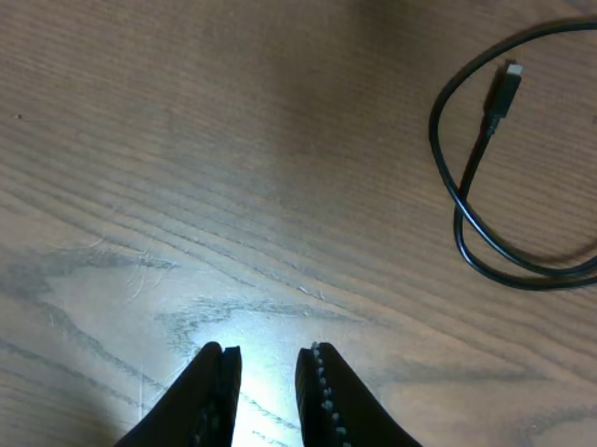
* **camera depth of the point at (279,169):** 8.5 in.
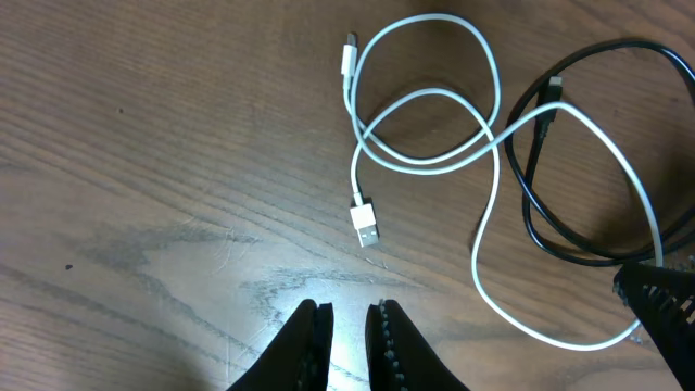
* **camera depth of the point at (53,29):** 8.1 in.
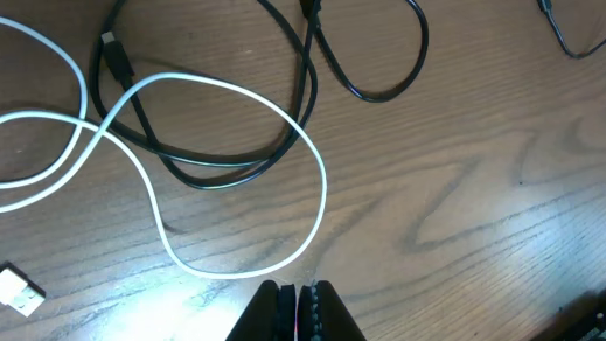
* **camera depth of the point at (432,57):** 12.6 in.
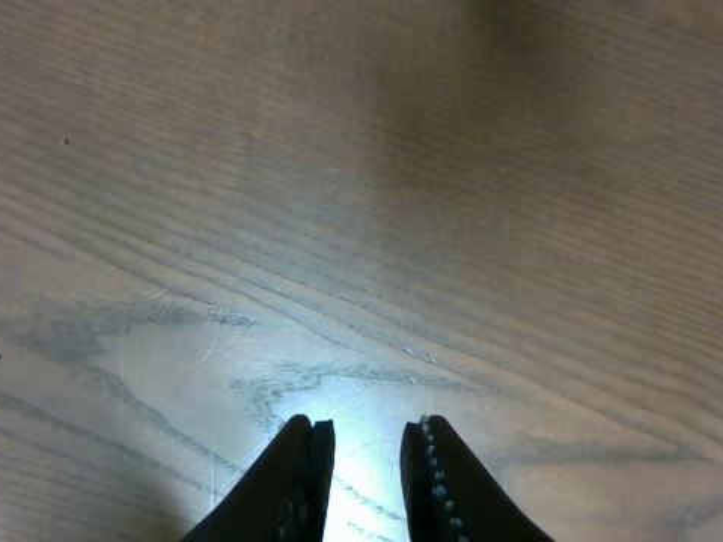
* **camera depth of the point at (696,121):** 8.3 in.
